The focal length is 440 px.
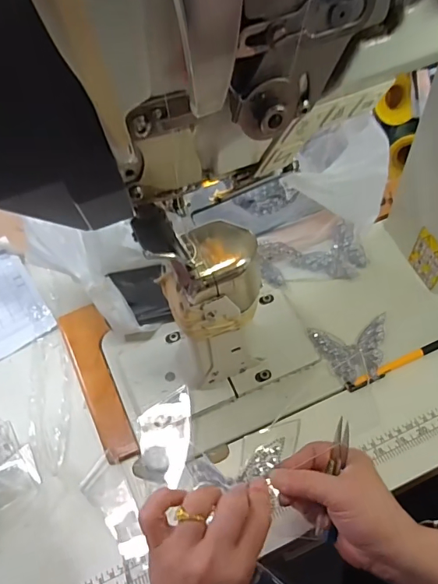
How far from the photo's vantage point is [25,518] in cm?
40.9

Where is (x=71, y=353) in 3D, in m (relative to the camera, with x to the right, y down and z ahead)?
(-0.166, 0.074, 0.515)

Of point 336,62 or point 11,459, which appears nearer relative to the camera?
point 336,62

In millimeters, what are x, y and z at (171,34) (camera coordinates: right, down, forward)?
(-15, -89, 184)

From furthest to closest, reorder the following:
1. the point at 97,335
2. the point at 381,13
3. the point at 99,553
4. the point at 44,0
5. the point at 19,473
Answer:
the point at 97,335 > the point at 19,473 > the point at 99,553 > the point at 381,13 > the point at 44,0

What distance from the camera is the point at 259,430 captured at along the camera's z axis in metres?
0.431

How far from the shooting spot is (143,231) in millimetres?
300

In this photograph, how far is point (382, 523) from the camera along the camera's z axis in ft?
0.897

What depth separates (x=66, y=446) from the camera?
1.484 feet

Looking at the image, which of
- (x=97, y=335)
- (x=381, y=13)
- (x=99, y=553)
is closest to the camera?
(x=381, y=13)

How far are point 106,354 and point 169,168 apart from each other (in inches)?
12.11

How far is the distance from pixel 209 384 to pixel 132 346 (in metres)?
0.101

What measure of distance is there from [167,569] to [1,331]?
40.7 cm

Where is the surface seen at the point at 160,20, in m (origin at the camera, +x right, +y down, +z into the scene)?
(-0.019, -0.091, 0.180)

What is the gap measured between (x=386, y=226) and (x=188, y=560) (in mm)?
450

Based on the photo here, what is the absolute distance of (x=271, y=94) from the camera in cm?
20.4

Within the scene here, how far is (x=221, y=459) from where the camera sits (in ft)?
1.371

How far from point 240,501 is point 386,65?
0.254m

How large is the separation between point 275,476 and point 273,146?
0.224m

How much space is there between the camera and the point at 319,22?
7.69 inches

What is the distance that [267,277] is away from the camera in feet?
1.708

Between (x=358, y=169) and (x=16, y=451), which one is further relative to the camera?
(x=358, y=169)

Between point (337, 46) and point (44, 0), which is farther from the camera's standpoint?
point (337, 46)
